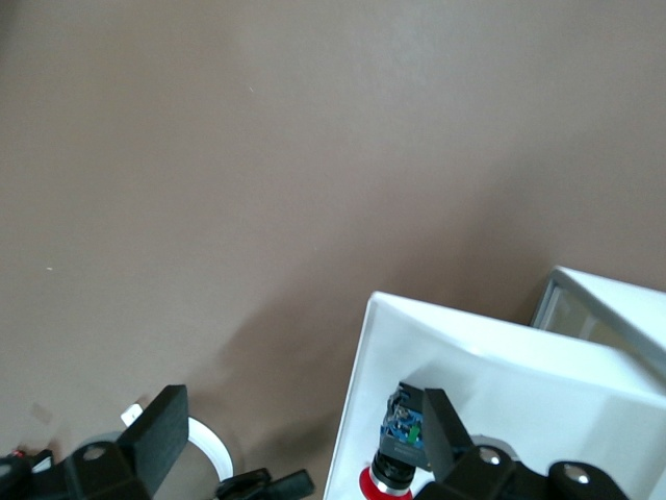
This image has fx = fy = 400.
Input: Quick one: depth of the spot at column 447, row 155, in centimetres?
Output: 37.1 cm
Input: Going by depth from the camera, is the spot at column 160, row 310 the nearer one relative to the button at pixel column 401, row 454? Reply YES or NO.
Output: NO
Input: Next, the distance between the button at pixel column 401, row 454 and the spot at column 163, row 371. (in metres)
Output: 0.333 m
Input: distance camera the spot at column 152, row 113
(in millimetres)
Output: 405 mm
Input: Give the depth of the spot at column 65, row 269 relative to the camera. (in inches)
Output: 18.6 in
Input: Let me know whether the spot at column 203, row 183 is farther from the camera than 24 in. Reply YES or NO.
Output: NO
